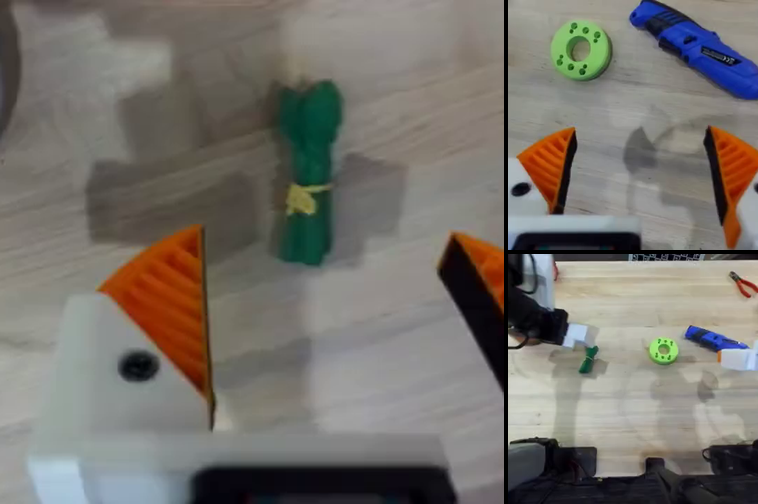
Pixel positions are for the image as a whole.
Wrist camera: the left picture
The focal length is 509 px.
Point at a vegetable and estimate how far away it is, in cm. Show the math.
Location: (307, 171)
Edge pixels: (307, 265), (309, 83)
Apparent span = √((309 - 307)² + (265 - 83)²) = 182 px
True span ≈ 9.8 cm
Depth = focal length · true span / apparent span = 509 · 9.8 / 182 = 27.4 cm
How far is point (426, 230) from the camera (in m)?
0.315
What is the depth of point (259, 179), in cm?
29.7
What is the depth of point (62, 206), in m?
0.289
